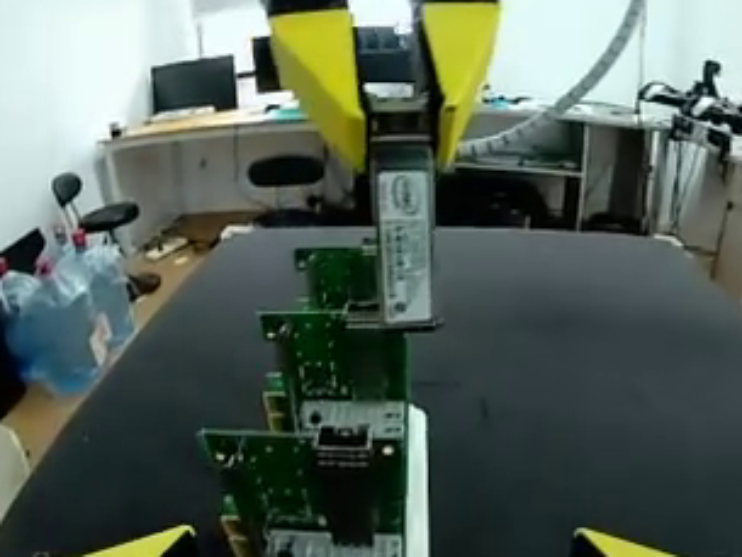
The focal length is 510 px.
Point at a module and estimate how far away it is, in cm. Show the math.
Location: (317, 482)
Edges: (203, 440), (405, 440)
Apparent span = 405 - 203 = 202 px
Real span: about 6.4 cm
Depth = focal length * real span / apparent span = 510 * 6.4 / 202 = 16.2 cm
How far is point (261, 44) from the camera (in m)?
2.51
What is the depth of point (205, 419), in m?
0.39
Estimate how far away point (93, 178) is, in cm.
241.8
